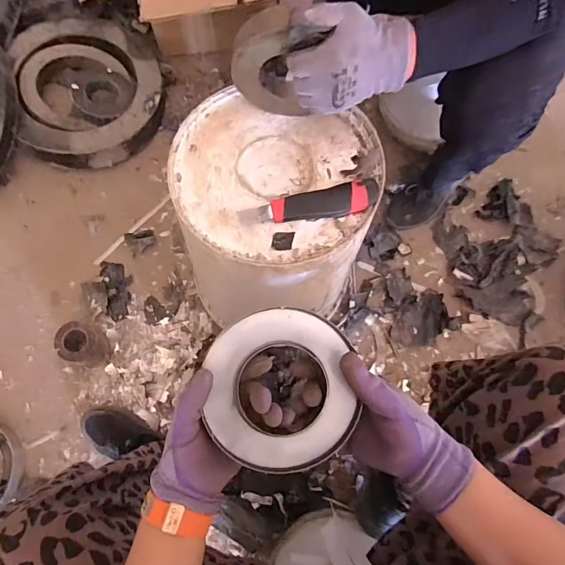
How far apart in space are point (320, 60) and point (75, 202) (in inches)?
29.38

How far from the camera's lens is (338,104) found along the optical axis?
0.49 meters

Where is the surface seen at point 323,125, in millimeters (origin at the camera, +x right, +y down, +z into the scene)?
(54, -214, 592)

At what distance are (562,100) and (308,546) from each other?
3.942ft

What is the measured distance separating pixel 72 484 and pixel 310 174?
1.603ft

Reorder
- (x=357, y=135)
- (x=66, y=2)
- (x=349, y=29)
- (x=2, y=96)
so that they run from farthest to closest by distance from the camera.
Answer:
(x=66, y=2) → (x=2, y=96) → (x=357, y=135) → (x=349, y=29)

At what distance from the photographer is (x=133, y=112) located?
98.7 cm

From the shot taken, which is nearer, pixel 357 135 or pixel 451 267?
pixel 357 135

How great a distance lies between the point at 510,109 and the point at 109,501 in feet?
2.25

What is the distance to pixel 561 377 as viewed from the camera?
0.38 metres

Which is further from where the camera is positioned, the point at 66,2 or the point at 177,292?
the point at 66,2

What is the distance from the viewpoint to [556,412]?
0.37 m

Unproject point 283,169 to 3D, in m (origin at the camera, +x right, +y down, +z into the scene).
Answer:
(-0.001, -0.150, 0.564)

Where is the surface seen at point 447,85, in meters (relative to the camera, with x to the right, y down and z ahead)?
(0.235, -0.279, 0.637)

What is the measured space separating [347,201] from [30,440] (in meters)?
0.78

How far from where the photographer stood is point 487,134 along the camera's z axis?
60.4 cm

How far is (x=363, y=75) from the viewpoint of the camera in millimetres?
479

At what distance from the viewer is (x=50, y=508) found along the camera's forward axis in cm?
36.5

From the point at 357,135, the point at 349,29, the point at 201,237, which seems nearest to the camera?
the point at 349,29

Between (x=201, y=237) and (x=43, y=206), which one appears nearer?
(x=201, y=237)

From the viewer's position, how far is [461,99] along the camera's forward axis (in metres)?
0.61

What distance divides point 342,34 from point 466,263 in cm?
63.5

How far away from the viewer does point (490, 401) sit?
1.377 ft
